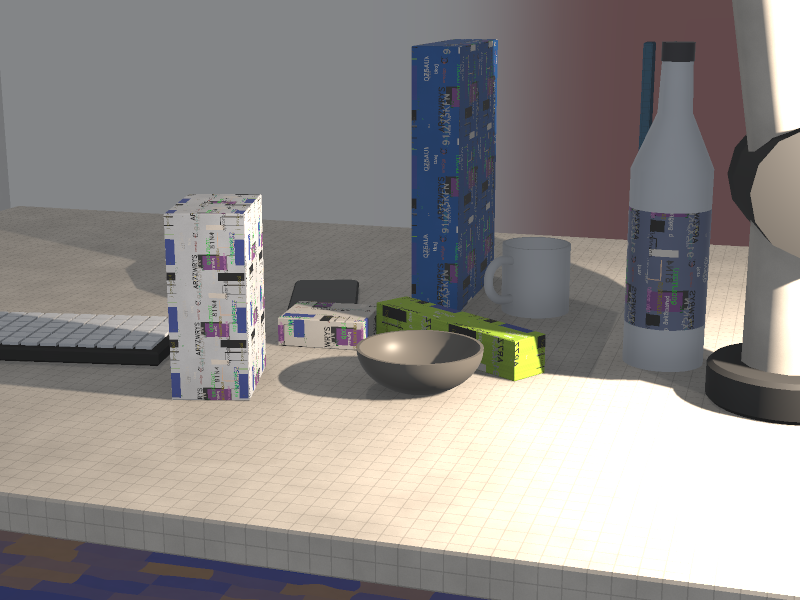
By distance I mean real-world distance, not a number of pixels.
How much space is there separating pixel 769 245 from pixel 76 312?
755mm

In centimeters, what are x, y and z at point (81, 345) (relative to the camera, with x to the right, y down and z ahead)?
(-30.6, 4.4, 120.4)

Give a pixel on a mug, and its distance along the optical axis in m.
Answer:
[532, 277], 1.352 m

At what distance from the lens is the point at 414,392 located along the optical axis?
1091 mm

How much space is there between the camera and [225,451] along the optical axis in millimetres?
971

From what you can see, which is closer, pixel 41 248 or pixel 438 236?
pixel 438 236

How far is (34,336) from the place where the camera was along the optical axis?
4.034 feet

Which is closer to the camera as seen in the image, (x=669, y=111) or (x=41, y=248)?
(x=669, y=111)

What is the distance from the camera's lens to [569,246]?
1.366 m

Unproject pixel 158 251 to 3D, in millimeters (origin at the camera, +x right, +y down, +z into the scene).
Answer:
(-330, -66, 1712)

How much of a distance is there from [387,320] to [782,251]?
410 mm

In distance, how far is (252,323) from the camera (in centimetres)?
110.3

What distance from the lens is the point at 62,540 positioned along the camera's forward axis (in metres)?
2.707

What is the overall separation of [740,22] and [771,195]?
0.142 m

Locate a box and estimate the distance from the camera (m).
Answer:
(496, 338), 1.151 m

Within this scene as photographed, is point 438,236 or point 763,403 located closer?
point 763,403

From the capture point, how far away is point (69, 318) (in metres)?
1.297

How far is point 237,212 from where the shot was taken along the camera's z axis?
1057 millimetres

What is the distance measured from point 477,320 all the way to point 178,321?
29.5 centimetres
